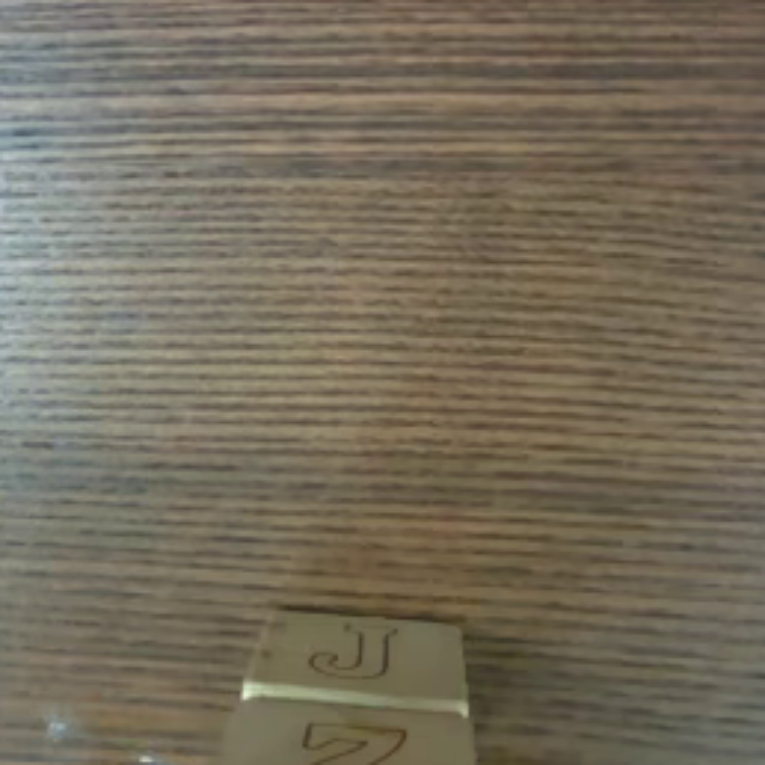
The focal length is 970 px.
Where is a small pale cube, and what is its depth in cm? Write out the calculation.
Location: (327, 659)
Endpoints: (256, 653), (463, 670)
Size in the image = sqrt((463 - 256)**2 + (670 - 653)**2) = 208 px
Physical size ~ 2.9 cm
Depth = focal length * physical size / size in the image = 970 * 2.9 / 208 = 13.5 cm
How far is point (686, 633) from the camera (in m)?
0.151
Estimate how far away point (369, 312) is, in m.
0.143
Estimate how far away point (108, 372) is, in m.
0.149
